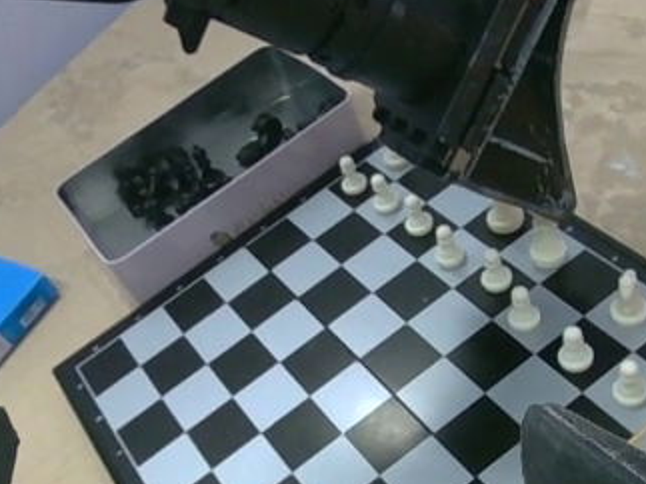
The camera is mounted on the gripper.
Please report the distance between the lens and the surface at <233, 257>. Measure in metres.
0.541 metres
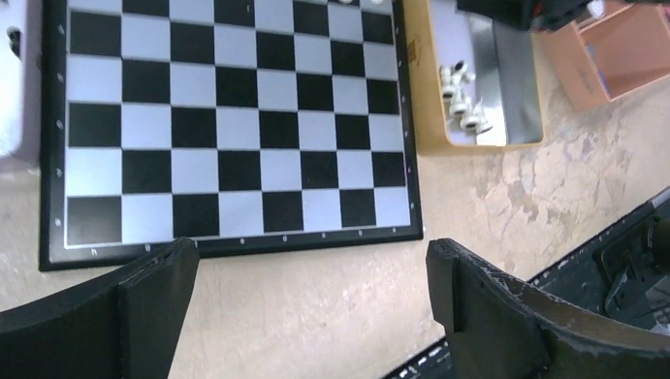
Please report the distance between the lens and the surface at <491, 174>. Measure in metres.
0.420 metres
